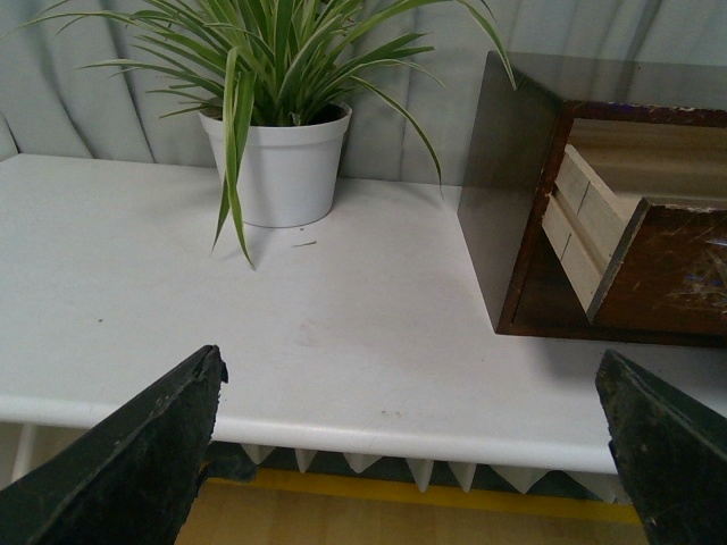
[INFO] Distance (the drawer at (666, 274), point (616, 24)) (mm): 456
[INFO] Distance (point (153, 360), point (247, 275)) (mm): 137
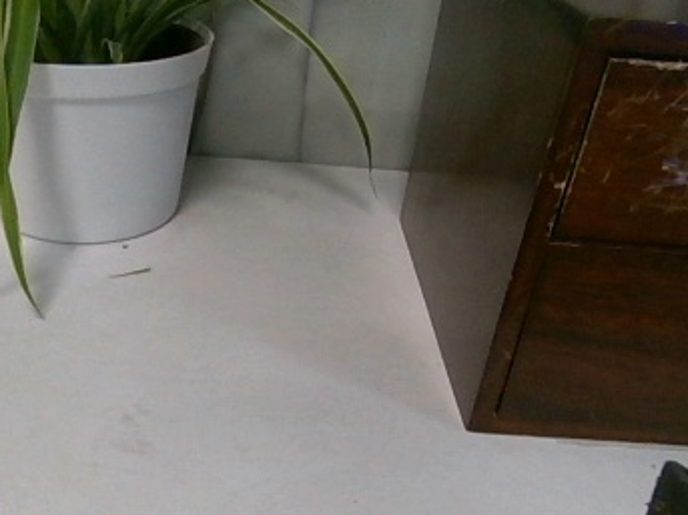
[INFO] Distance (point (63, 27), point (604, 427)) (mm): 391
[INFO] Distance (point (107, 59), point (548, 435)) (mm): 349
